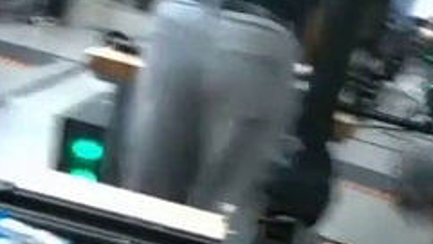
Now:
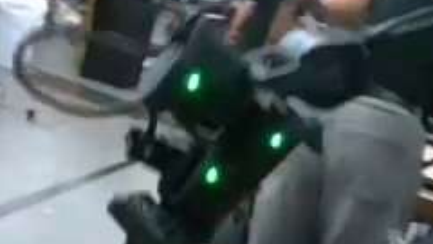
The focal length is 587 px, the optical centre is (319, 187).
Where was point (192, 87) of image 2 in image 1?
moved
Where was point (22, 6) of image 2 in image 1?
out of view
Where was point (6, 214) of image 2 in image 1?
out of view
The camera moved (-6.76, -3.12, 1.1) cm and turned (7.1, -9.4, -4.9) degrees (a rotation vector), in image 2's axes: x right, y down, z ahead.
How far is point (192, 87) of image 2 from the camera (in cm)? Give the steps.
Match in image 1: it moved, so can't triangulate
Depth: about 43.0 cm
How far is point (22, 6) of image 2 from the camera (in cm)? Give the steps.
Match in image 1: out of view, so can't triangulate
Depth: about 482.0 cm
